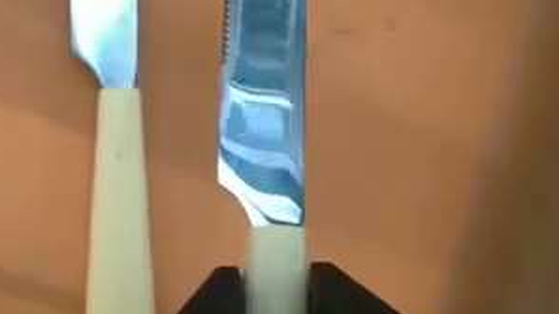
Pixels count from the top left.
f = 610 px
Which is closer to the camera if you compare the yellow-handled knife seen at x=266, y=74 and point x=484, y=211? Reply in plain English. The yellow-handled knife seen at x=266, y=74, by the look of it.
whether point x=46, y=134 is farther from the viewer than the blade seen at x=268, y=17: yes
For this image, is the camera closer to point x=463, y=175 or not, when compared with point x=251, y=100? no
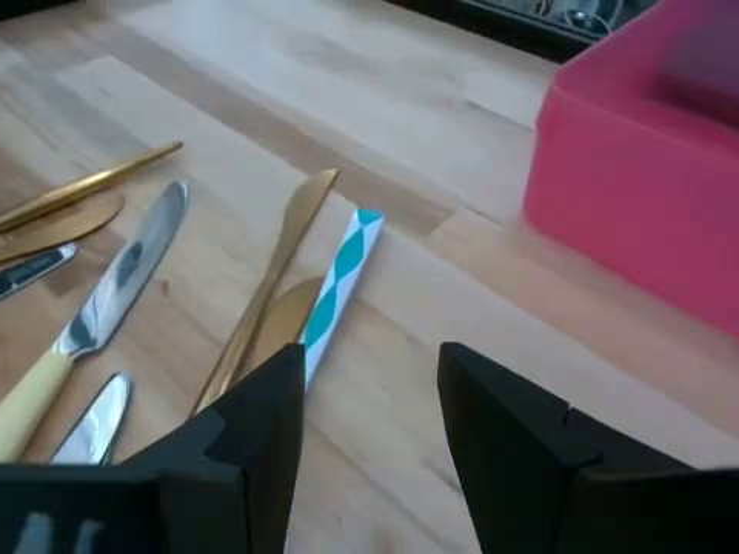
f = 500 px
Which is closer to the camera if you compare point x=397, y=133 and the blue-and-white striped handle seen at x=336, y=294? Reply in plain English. The blue-and-white striped handle seen at x=336, y=294, by the look of it.
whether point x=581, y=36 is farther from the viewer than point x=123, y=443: yes
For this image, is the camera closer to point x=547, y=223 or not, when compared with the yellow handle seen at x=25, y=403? no
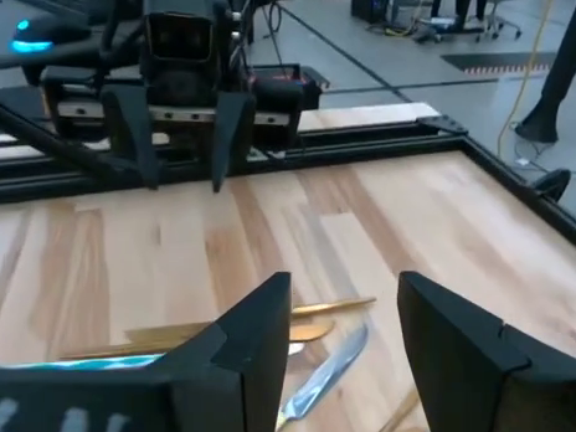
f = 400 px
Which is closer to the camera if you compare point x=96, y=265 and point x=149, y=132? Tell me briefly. Point x=149, y=132, by the look of it.
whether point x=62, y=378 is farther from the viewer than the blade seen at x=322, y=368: no
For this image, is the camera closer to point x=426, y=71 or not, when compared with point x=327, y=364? no
